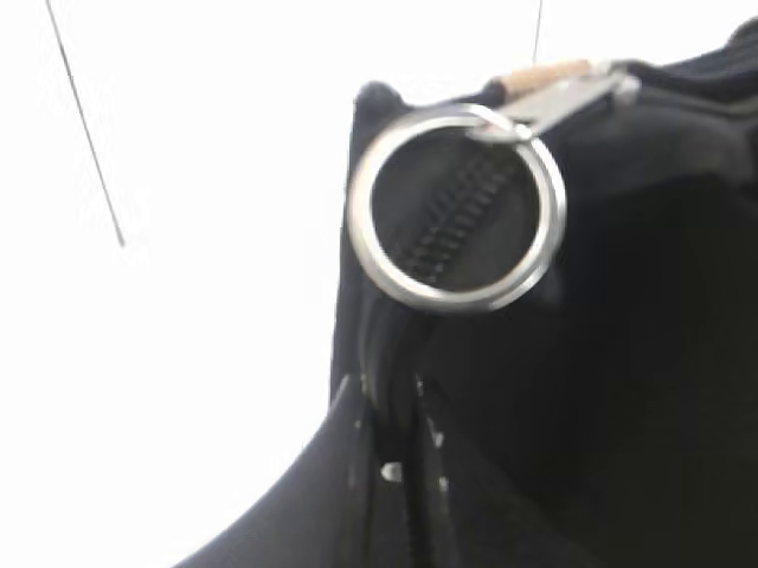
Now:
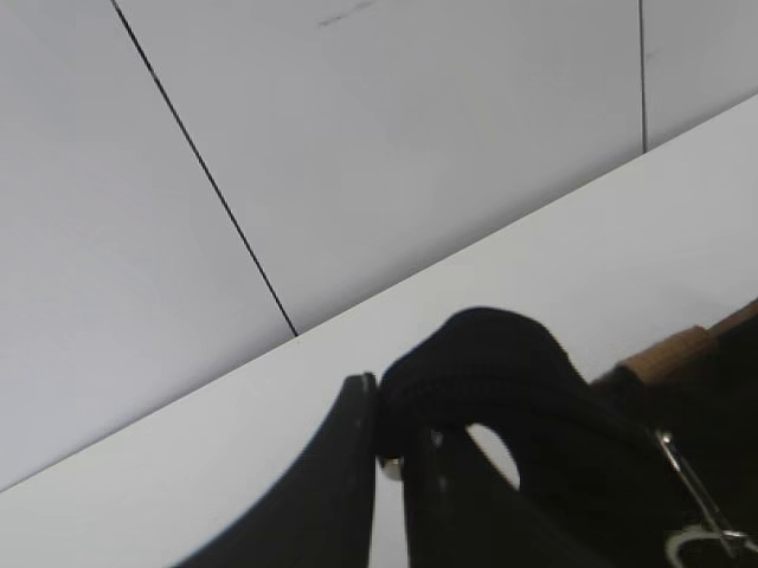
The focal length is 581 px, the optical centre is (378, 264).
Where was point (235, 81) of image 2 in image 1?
out of view
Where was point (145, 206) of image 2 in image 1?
out of view
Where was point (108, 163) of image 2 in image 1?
out of view
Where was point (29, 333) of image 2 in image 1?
out of view
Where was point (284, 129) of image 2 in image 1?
out of view
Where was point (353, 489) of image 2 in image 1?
on the gripper
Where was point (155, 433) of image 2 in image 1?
out of view
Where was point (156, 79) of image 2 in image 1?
out of view
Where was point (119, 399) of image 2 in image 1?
out of view
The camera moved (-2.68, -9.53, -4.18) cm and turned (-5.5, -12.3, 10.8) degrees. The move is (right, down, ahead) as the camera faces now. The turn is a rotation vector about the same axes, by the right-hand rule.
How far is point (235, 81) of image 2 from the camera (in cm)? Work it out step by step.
Same point in image 1: out of view, so can't triangulate
Depth by eye ~ 40.1 cm
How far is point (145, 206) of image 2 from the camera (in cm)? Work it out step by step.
Same point in image 1: out of view, so can't triangulate
Depth by eye ~ 41.4 cm
